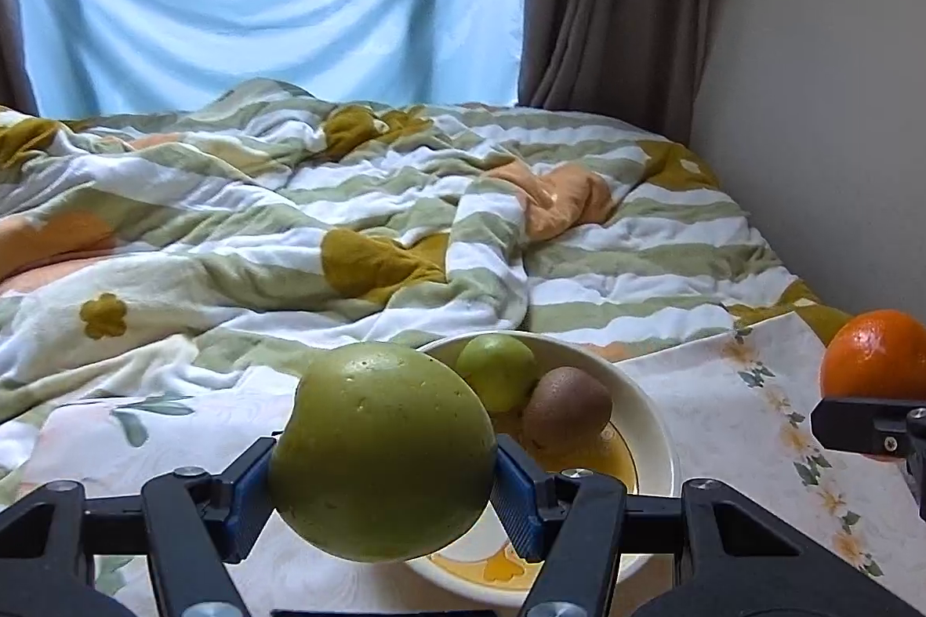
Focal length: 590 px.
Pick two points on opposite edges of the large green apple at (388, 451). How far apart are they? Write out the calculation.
Physical span ≈ 4.9 cm
Edge pixels: (350, 560), (424, 354)
Apparent span = √((424 − 350)² + (560 − 354)²) = 219 px
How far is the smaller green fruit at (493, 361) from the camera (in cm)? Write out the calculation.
Physical span ≈ 5.0 cm
Edge pixels: (474, 338), (525, 400)
Apparent span = √((525 − 474)² + (400 − 338)²) = 80 px
Distance from the camera = focal length × physical span / apparent span = 590 × 5.0 / 80 = 36.9 cm
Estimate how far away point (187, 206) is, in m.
0.850
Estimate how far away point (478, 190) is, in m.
0.857
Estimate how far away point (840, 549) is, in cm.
27.9
